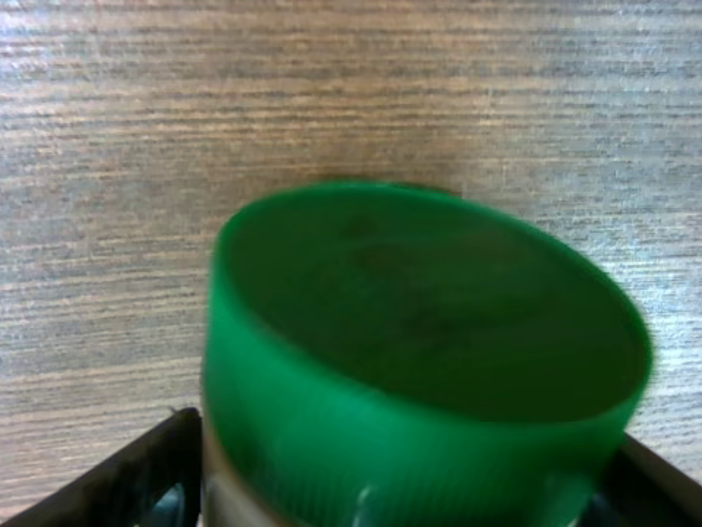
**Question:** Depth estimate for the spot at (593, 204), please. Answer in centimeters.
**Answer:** 10.9 centimeters.

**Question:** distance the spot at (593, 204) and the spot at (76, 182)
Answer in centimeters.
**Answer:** 11.2 centimeters.

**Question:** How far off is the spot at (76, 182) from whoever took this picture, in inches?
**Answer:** 3.8 inches.

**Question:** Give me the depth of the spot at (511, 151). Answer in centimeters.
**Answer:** 10.1 centimeters.

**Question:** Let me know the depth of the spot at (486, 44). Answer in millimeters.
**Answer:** 90 millimeters.

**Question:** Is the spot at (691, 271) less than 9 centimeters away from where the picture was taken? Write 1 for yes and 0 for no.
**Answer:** 0

